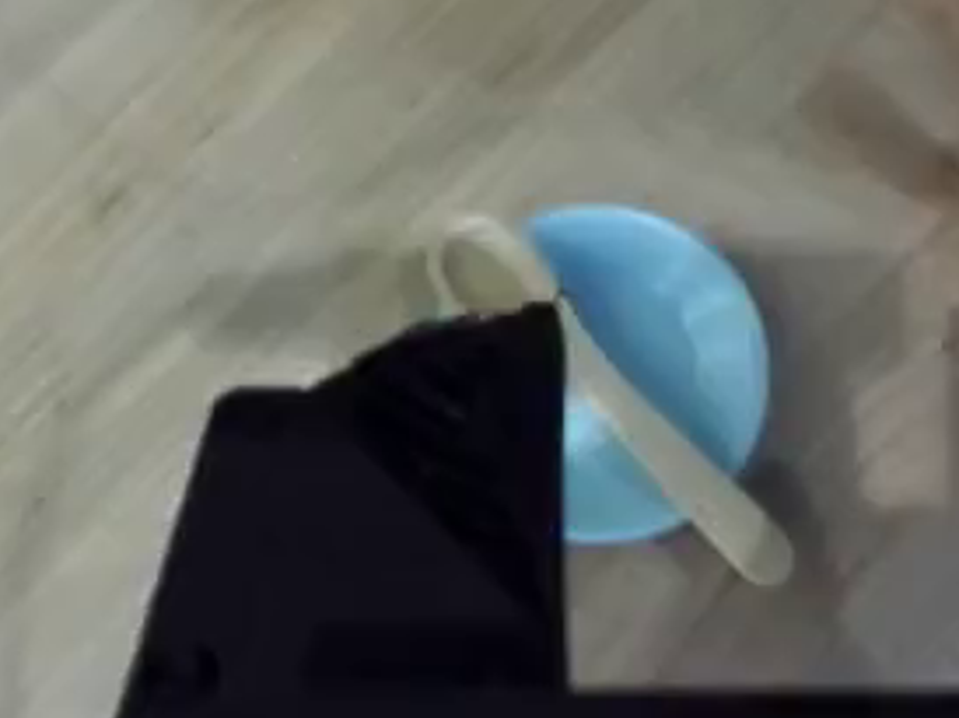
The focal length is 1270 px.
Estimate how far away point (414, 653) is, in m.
0.114
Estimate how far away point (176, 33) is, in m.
0.317
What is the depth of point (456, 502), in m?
0.136
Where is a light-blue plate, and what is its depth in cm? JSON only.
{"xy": [659, 295], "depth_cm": 30.3}
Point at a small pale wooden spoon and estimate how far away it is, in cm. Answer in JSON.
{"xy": [488, 267], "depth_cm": 29.3}
